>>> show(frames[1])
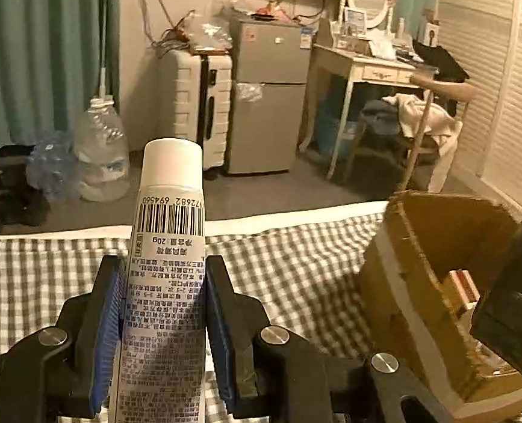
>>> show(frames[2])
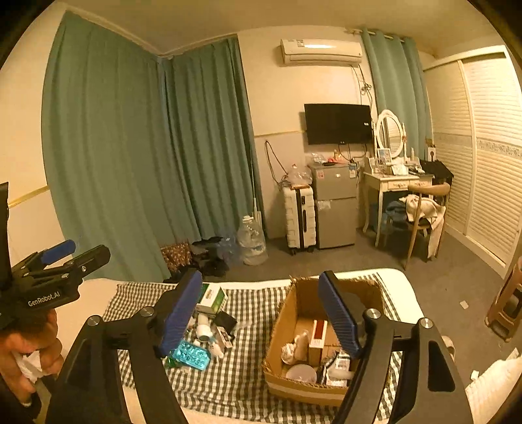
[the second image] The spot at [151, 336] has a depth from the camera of 0.07 metres.
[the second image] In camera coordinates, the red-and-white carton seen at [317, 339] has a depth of 0.36 metres.
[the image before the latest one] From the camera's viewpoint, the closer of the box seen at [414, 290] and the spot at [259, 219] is the box seen at [414, 290].
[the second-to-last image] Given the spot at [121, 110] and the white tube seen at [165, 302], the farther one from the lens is the spot at [121, 110].
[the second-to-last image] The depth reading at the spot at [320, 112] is 2.19 metres.
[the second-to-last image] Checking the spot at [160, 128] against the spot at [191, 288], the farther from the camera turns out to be the spot at [160, 128].
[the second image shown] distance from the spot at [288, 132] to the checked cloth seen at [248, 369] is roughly 1.99 metres
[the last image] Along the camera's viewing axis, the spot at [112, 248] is 1.07 metres out.
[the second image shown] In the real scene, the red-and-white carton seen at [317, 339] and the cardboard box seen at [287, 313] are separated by 0.10 metres, point to point.
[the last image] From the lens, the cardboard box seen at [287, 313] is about 0.44 metres away.
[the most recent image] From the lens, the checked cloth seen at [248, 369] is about 0.41 metres away.
